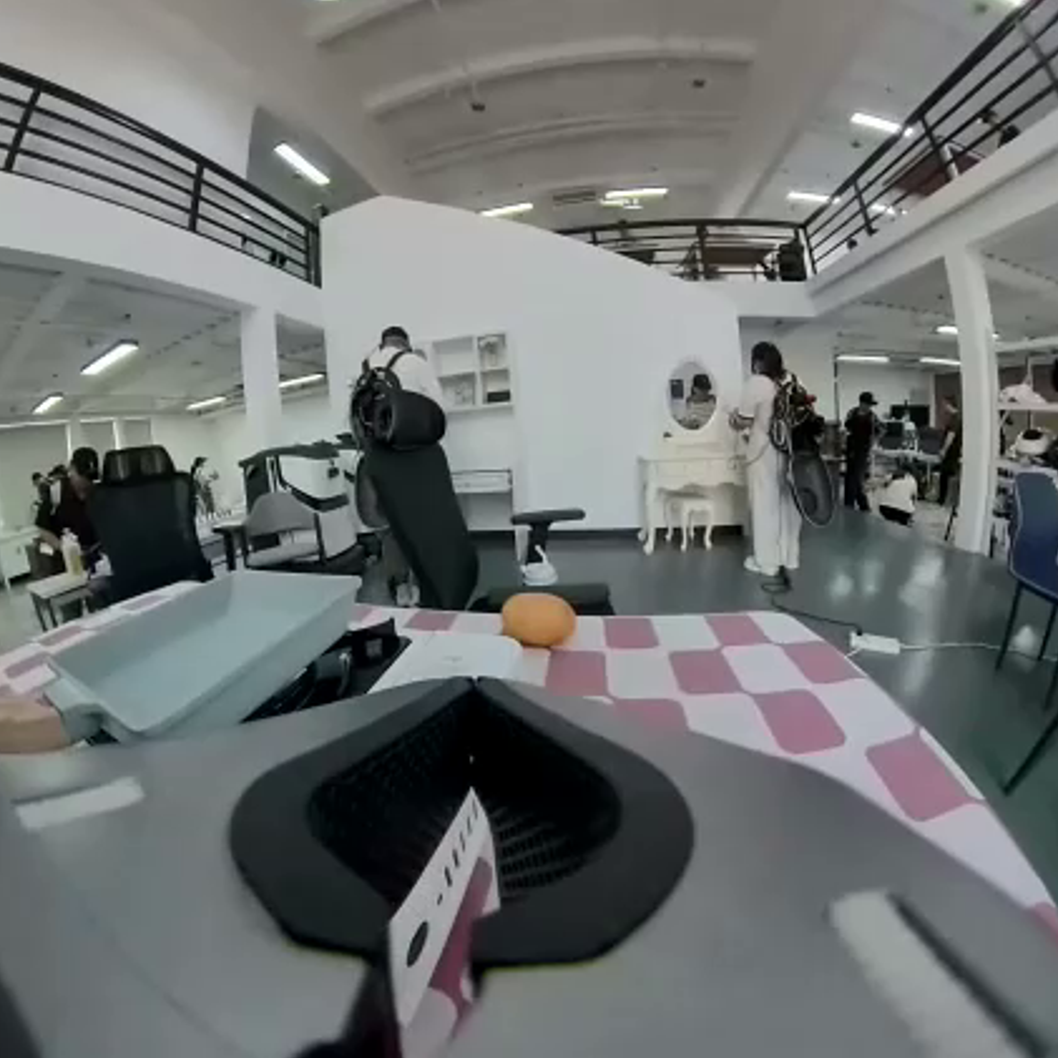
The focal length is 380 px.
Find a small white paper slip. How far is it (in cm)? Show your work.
Pixel: (436, 657)
Edges: (395, 662), (518, 650)
Span in the image = √((518 - 395)² + (662 - 650)²) = 124 px
True span ≈ 10.3 cm
Depth = focal length × true span / span in the image = 380 × 10.3 / 124 = 31.6 cm
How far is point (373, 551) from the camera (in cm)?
339.4
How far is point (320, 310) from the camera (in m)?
3.86
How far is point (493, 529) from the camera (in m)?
3.79
